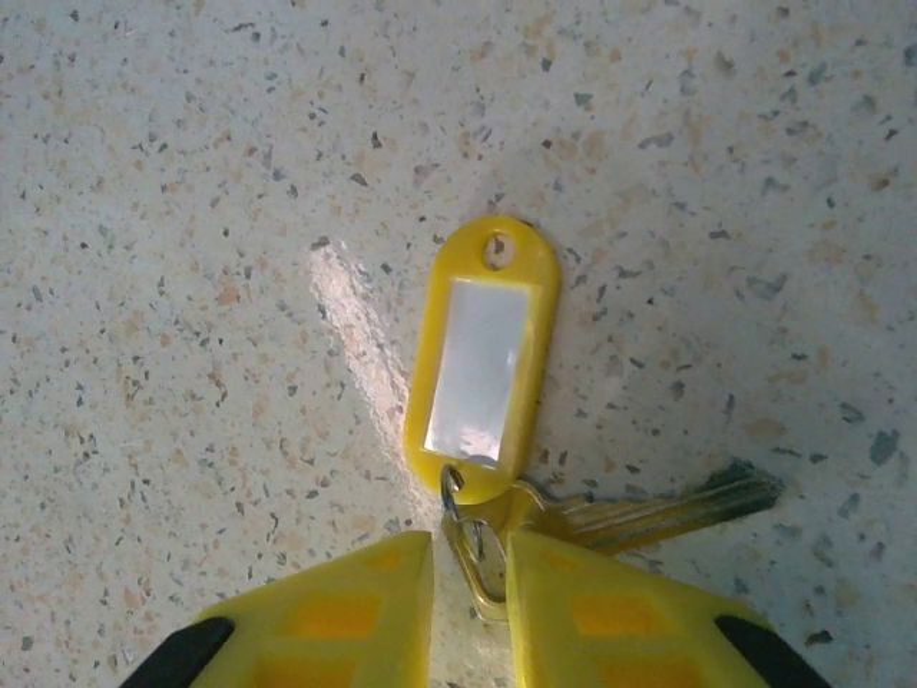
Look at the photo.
Laying a cloth over one half of the frame, right or left, which half leaves the brass-coloured key seen at (740, 490) uncovered?
Answer:
left
If this picture were rotated 180 degrees, would the brass-coloured key seen at (740, 490) end up to the left or right of the yellow oblong tag seen at (489, 316)?
Answer:
left
